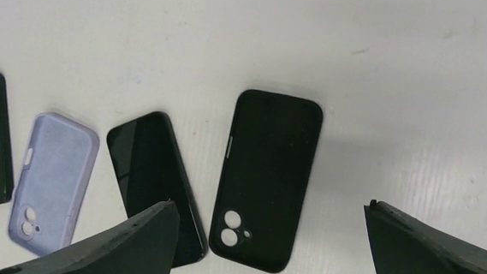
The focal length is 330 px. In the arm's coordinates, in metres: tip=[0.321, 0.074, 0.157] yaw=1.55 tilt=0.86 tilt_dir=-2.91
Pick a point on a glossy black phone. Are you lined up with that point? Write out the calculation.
Glossy black phone: pixel (150, 169)
Going straight down, the gripper lands at: (318, 180)
Offset right in the picture: about -0.159 m
Offset up in the picture: about 0.006 m
Picture right, in the arm's axes = (cos(yaw), sin(yaw)) = (cos(1.55), sin(1.55)) = (0.021, 1.000)
Picture up, in the arm's axes = (-sin(yaw), cos(yaw)) = (-1.000, 0.021)
Move = offset right * picture right + offset up * picture up = -0.159 * (0.021, 1.000) + 0.006 * (-1.000, 0.021) = (-0.009, -0.159) m
Target = tip + move = (0.321, 0.074) + (-0.009, -0.159) = (0.312, -0.085) m
Distance to move = sqrt((-0.009)^2 + (-0.159)^2) = 0.159 m
Lined up (within 0.02 m)? 0.159 >= 0.02, so no
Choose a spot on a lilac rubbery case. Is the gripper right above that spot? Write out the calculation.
Lilac rubbery case: pixel (52, 175)
Going straight down, the gripper lands at: (318, 180)
Offset right in the picture: about -0.283 m
Offset up in the picture: about -0.003 m
Picture right, in the arm's axes = (cos(yaw), sin(yaw)) = (cos(1.55), sin(1.55)) = (0.021, 1.000)
Picture up, in the arm's axes = (-sin(yaw), cos(yaw)) = (-1.000, 0.021)
Move = offset right * picture right + offset up * picture up = -0.283 * (0.021, 1.000) + (-0.003) * (-1.000, 0.021) = (-0.003, -0.283) m
Target = tip + move = (0.321, 0.074) + (-0.003, -0.283) = (0.318, -0.209) m
Distance to move = sqrt((-0.003)^2 + (-0.283)^2) = 0.283 m
Lined up (within 0.02 m)? 0.283 >= 0.02, so no
